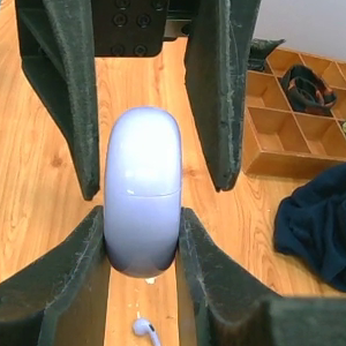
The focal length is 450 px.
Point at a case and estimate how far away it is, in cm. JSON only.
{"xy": [142, 186], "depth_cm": 11.0}
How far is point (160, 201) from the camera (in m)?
0.11
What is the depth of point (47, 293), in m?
0.08
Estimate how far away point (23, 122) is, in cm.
54.3
